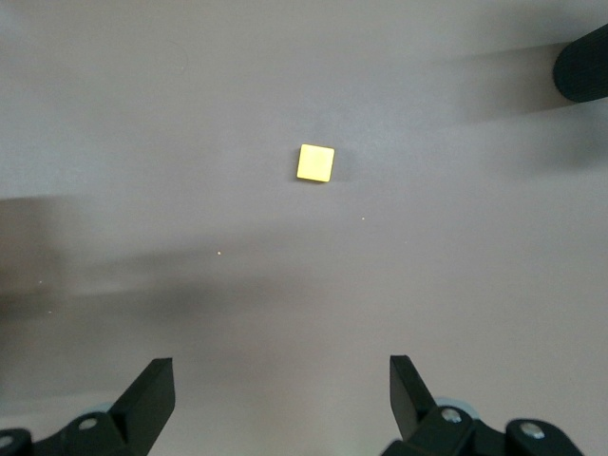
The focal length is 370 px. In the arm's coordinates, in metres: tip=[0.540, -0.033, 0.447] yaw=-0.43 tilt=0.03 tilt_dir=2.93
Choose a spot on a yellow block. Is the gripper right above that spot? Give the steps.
Yellow block: at (315, 163)
Going straight down, the gripper lands at: (304, 232)
Gap right in the picture ≈ 0.019 m
Gap up in the picture ≈ 0.109 m
Picture right, in the arm's axes = (cos(yaw), sin(yaw)) = (cos(-0.43), sin(-0.43)) = (0.909, -0.417)
Picture up, in the arm's axes = (-sin(yaw), cos(yaw)) = (0.417, 0.909)
Move = gap right * picture right + gap up * picture up = 0.019 * (0.909, -0.417) + 0.109 * (0.417, 0.909) = (0.063, 0.091) m
Target = tip + move = (0.540, -0.033) + (0.063, 0.091) = (0.603, 0.058) m
Length of the move = sqrt(0.063^2 + 0.091^2) = 0.111 m
Lined up (within 0.02 m)? 0.111 >= 0.02, so no
